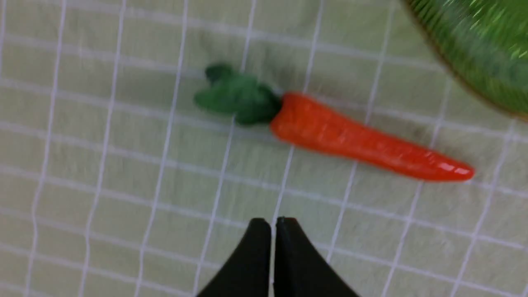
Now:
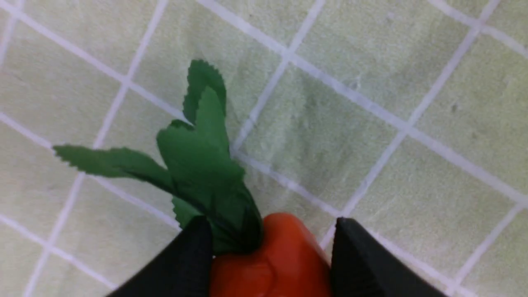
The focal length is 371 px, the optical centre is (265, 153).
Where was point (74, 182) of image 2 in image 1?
[173, 125]
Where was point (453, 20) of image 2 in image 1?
out of view
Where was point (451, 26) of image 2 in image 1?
out of view
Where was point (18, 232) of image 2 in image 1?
[152, 163]
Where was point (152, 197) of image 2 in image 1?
[214, 119]
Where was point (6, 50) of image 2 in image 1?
[120, 68]
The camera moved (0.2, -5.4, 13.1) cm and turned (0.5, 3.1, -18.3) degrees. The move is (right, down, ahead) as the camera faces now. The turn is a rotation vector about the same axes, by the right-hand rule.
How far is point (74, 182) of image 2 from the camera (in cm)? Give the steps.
Same point in image 1: (173, 125)
Lens distortion: small
Corrected for the turn = (173, 125) rotated by (-0.5, -3.1, 18.3) degrees = (165, 97)
Shift in x = 165 - 74 = 91 px
Pixels from centre = 165 - 265 = -100 px
Depth = (focal length * move right - pixels from centre * move ahead) / shift = (371 * 0.2 - (-100) * 13.1) / 91 = (74.2 - (-1310)) / 91 = 1384.2 / 91 = 15.2 cm
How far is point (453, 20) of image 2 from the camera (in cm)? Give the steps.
Same point in image 1: out of view, so can't triangulate
Depth by eye ~ 12.2 cm
